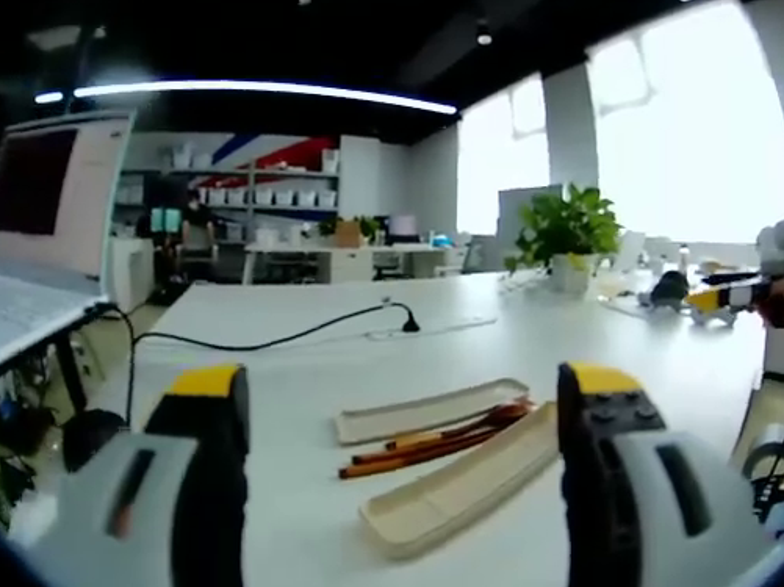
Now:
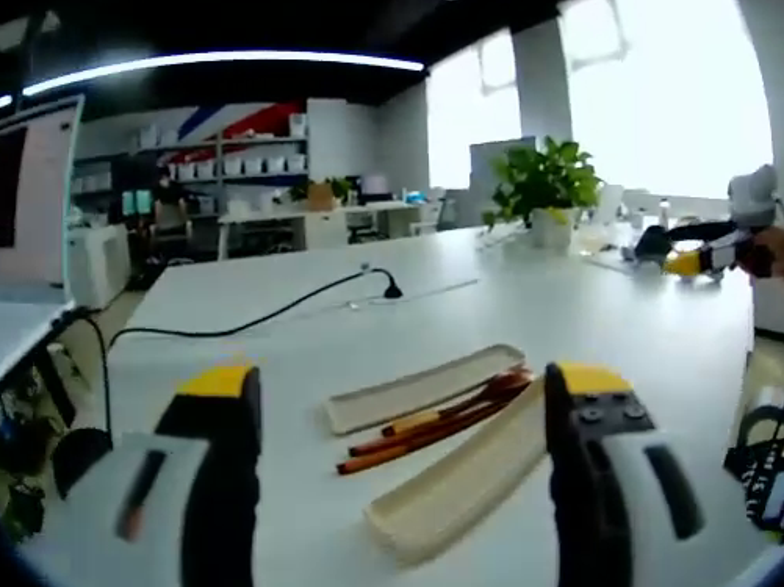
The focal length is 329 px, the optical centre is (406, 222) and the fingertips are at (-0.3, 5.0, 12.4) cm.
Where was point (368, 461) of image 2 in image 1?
[368, 469]
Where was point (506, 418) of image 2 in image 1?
[504, 439]
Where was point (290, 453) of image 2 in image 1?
[294, 456]
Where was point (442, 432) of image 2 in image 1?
[441, 450]
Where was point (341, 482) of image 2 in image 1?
[341, 486]
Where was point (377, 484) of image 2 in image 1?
[375, 489]
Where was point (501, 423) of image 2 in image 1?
[499, 443]
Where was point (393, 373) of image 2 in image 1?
[403, 396]
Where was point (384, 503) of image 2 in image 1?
[379, 505]
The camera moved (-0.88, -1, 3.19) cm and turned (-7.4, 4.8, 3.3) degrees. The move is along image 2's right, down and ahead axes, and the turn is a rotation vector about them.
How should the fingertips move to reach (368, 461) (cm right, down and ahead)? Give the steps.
Same point in image 1: (368, 469)
Lens distortion: too large to triangulate
Estimated depth ≈ 21.0 cm
Right of the camera ≈ -3.0 cm
Down from the camera ≈ 19.1 cm
From the fingertips = (right, down, depth) - fingertips = (-3.0, 19.1, 21.0) - (-0.3, 5.0, 12.4) = (-2.7, 14.1, 8.6) cm
Is that point where the fingertips would close? no
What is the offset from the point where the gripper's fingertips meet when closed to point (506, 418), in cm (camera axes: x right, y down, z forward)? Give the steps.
Same point in image 1: (504, 439)
Lens distortion: too large to triangulate
Estimated depth ≈ 24.7 cm
Right of the camera ≈ 9.0 cm
Down from the camera ≈ 17.6 cm
From the fingertips = (right, down, depth) - fingertips = (9.0, 17.6, 24.7) - (-0.3, 5.0, 12.4) = (9.3, 12.6, 12.3) cm
Is that point where the fingertips would close? no
